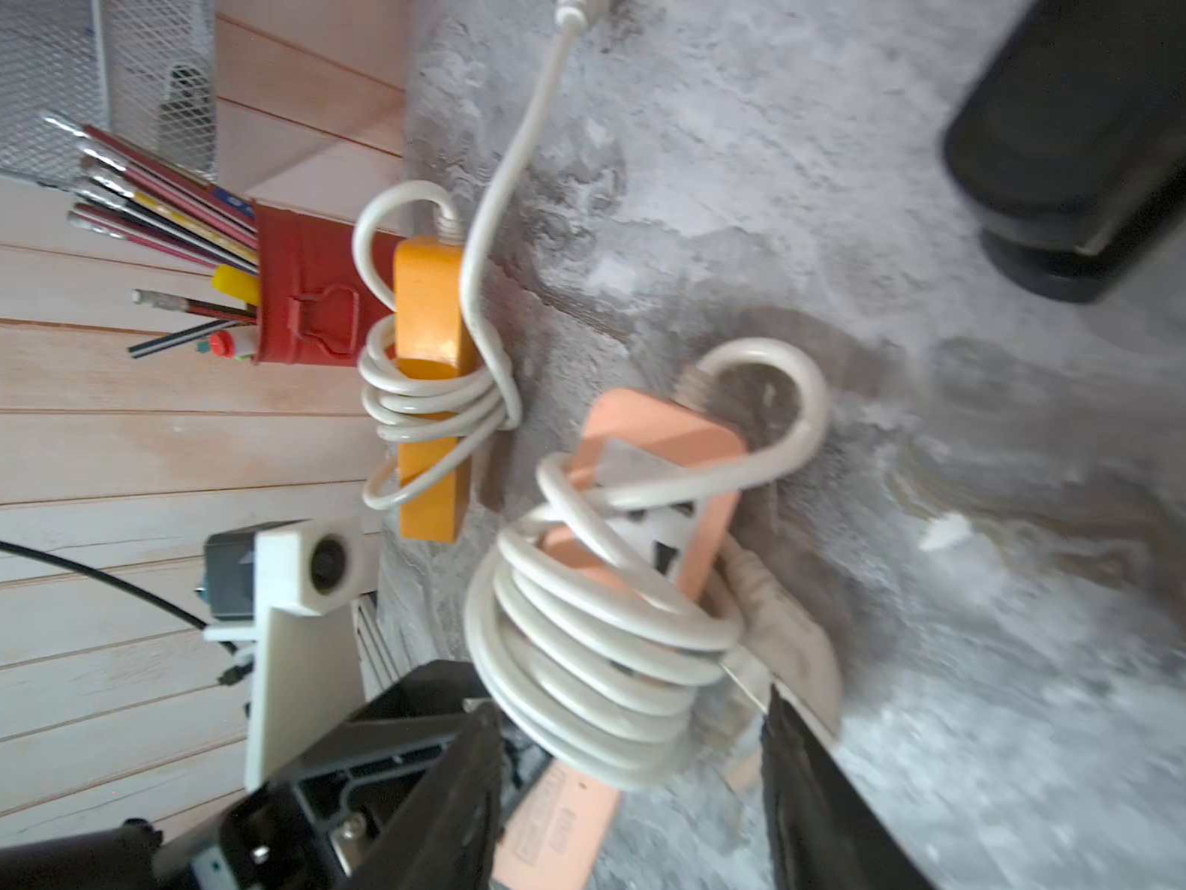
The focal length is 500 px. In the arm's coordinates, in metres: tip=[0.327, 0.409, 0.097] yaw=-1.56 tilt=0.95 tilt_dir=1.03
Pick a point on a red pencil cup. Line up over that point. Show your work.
Red pencil cup: pixel (316, 314)
Going straight down, the gripper lands at: (848, 627)
Offset right in the image: about -0.292 m
Offset up in the image: about 0.119 m
Image right, in the arm's axes = (cos(yaw), sin(yaw)) = (cos(-1.56), sin(-1.56)) = (0.011, -1.000)
Image up, in the arm's axes = (-sin(yaw), cos(yaw)) = (1.000, 0.011)
Move = offset right * image right + offset up * image up = -0.292 * (0.011, -1.000) + 0.119 * (1.000, 0.011) = (0.116, 0.293) m
New position = tip + move = (0.327, 0.409) + (0.116, 0.293) = (0.443, 0.702) m
Length of the move = sqrt(0.116^2 + 0.293^2) = 0.315 m
Lined up to begin with (within 0.02 m)? 0.315 >= 0.02, so no
